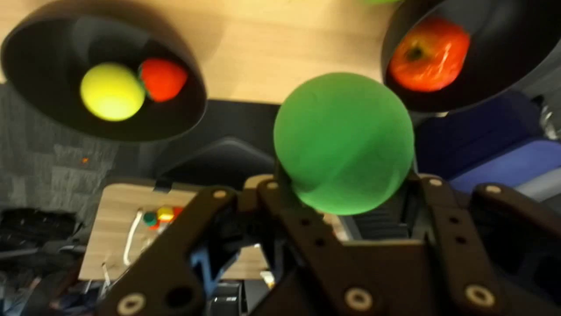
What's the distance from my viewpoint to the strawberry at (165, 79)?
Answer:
0.341 m.
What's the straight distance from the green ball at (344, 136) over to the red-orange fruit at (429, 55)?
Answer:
0.261 m.
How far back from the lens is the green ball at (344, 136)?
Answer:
0.129 m.
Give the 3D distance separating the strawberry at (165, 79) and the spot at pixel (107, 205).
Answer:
0.602 m.
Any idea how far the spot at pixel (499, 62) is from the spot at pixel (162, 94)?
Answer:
0.375 m.
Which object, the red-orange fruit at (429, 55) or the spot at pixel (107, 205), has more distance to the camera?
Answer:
The spot at pixel (107, 205).
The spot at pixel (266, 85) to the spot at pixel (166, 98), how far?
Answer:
0.116 m.
